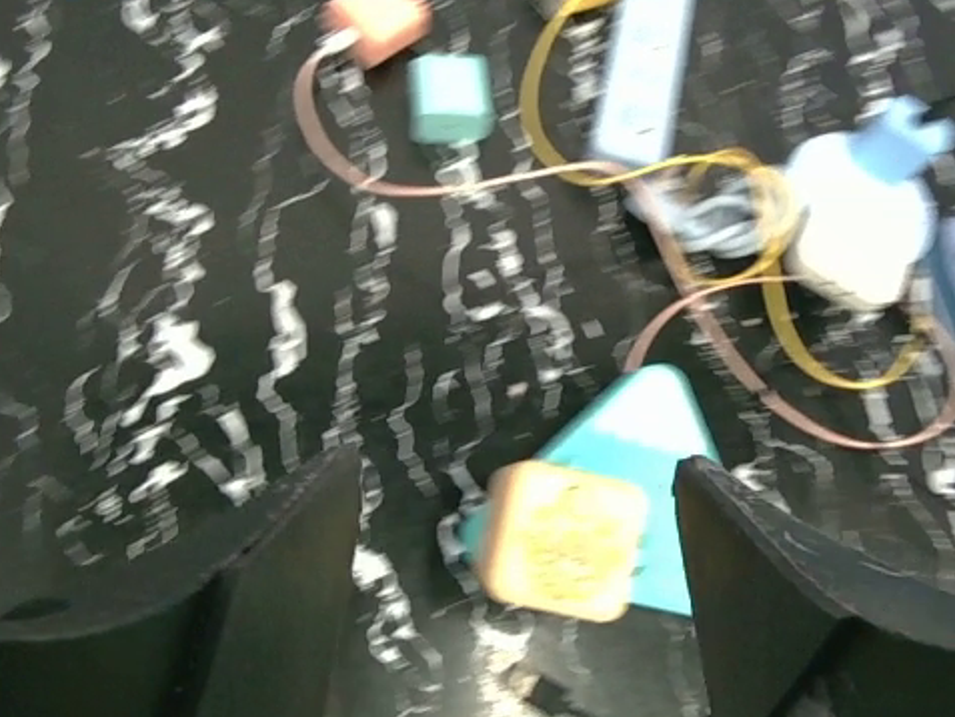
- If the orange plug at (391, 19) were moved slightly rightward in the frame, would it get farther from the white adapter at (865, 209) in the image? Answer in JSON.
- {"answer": "no"}
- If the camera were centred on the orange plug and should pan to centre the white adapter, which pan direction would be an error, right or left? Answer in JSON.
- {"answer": "left"}
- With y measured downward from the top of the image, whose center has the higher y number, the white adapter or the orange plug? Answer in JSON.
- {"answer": "the white adapter"}
